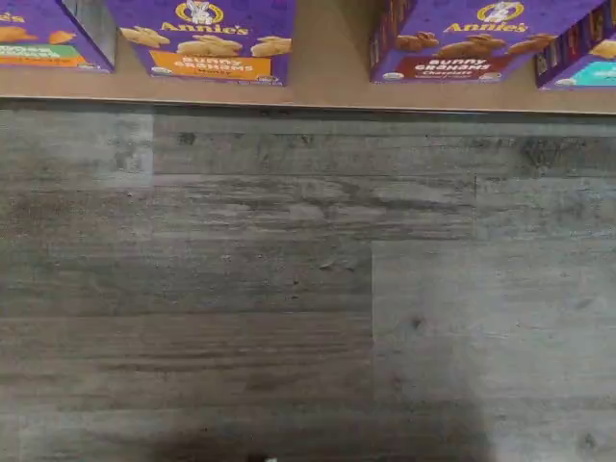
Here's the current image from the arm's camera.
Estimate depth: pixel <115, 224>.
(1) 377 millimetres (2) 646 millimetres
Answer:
(2) 646 millimetres
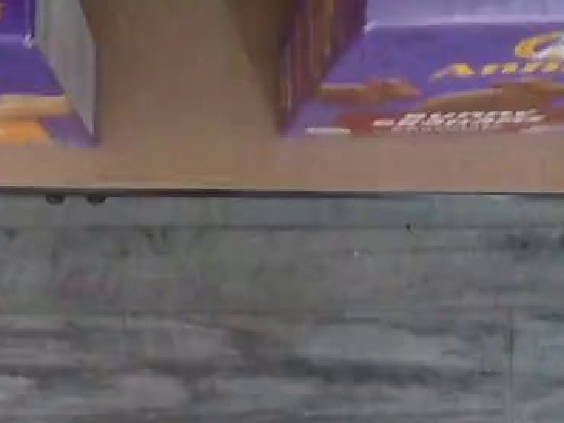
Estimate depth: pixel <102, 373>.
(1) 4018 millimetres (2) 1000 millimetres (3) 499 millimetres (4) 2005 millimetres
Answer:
(3) 499 millimetres
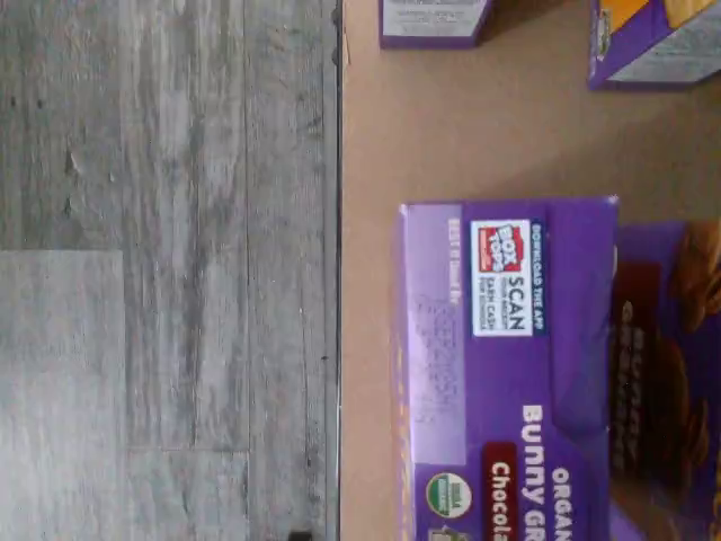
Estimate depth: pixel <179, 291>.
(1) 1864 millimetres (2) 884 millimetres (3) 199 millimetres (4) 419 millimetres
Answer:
(4) 419 millimetres
